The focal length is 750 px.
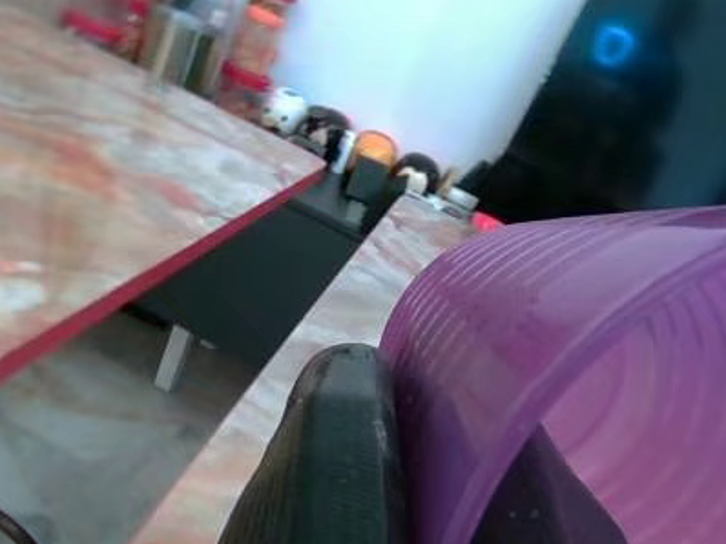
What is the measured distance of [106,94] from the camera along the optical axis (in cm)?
80.7

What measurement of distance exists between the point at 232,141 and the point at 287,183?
104mm

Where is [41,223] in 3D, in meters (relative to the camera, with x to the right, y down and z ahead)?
(-0.209, -0.031, 0.475)

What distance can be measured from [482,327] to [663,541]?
0.247 ft

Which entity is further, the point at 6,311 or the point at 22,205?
the point at 22,205

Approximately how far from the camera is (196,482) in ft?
1.063

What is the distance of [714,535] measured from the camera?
0.126 m

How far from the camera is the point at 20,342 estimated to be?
35.4cm

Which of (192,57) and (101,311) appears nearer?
(101,311)

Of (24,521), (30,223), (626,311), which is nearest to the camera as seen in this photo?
(626,311)

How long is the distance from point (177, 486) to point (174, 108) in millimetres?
640

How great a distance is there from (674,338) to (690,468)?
23mm

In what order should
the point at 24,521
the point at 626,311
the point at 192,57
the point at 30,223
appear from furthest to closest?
1. the point at 192,57
2. the point at 24,521
3. the point at 30,223
4. the point at 626,311

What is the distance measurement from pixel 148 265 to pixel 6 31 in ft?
1.742

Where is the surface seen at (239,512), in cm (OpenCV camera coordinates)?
(-1.2, 2.3, 6.8)

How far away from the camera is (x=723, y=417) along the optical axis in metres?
0.127

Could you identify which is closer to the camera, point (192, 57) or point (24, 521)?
point (24, 521)

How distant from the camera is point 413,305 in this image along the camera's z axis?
0.126 metres

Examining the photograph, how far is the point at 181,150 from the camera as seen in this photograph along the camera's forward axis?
0.744 metres

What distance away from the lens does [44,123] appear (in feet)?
2.101

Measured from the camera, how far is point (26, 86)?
71.0cm

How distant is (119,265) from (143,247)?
4.0 cm

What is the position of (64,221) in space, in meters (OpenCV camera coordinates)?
(-0.200, -0.034, 0.492)
